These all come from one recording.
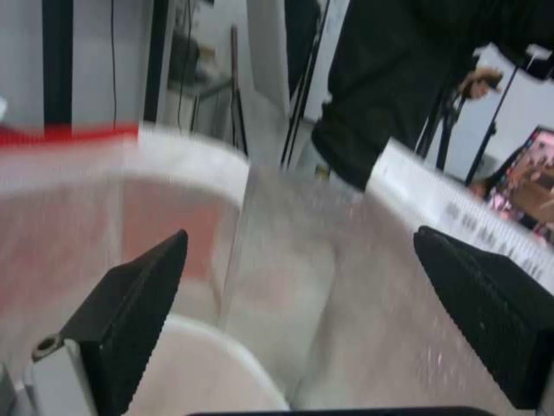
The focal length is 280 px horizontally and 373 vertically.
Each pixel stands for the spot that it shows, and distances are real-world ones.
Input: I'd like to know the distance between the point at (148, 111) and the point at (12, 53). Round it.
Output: 0.5m
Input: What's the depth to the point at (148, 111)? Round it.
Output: 1.1m
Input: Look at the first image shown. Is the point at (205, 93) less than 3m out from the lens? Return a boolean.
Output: true
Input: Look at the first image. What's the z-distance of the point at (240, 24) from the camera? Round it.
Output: 2.4m
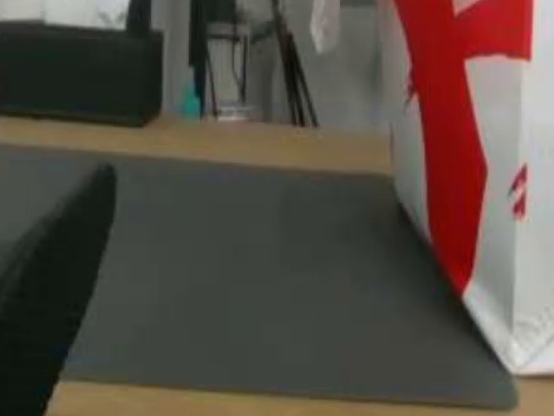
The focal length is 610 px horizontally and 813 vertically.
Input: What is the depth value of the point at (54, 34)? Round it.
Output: 0.8m
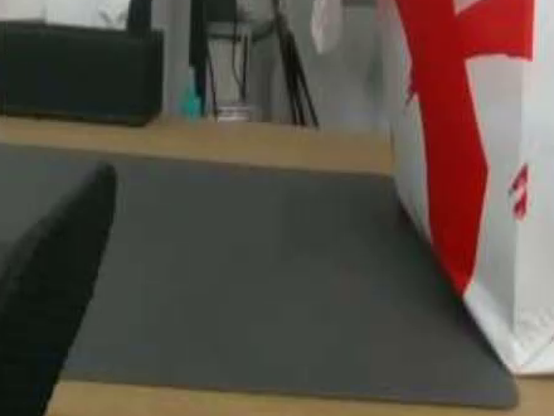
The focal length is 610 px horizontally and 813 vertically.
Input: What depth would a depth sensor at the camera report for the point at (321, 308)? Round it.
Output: 0.4m
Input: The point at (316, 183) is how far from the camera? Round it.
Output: 0.6m
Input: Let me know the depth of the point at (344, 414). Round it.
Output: 0.3m
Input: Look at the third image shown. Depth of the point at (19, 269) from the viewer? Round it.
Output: 0.1m
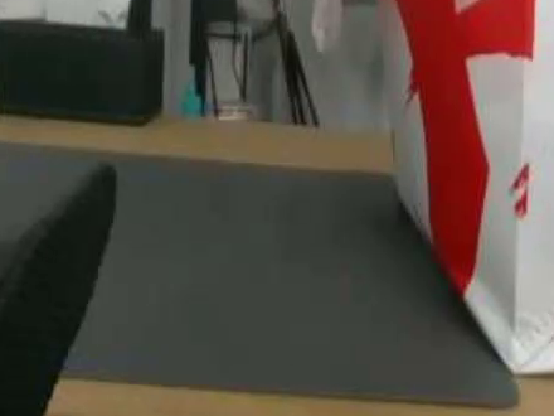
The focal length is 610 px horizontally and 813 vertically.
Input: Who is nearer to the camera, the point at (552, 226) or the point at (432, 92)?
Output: the point at (552, 226)
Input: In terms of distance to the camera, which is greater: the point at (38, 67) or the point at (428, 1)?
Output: the point at (38, 67)
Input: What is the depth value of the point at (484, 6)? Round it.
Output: 0.3m
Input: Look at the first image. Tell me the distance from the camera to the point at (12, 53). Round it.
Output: 0.6m
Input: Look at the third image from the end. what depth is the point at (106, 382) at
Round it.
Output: 0.3m
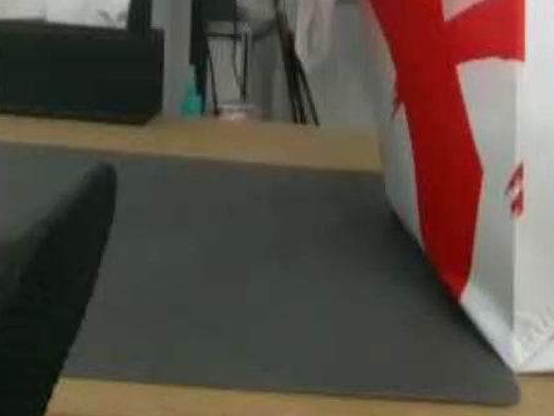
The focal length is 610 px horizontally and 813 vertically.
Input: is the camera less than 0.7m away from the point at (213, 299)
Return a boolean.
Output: true
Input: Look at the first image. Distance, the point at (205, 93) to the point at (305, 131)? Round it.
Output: 1.0m
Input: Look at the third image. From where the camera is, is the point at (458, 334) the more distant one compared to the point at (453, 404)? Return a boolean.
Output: true
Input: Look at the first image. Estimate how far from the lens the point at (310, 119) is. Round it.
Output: 2.5m
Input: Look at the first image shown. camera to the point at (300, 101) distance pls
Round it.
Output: 2.1m
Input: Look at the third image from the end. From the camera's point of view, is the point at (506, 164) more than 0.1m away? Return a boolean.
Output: true
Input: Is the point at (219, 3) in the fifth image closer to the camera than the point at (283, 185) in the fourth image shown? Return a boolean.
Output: false
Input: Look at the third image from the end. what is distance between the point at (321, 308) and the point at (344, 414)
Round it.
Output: 0.1m
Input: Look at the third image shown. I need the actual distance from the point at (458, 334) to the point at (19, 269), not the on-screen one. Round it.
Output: 0.3m
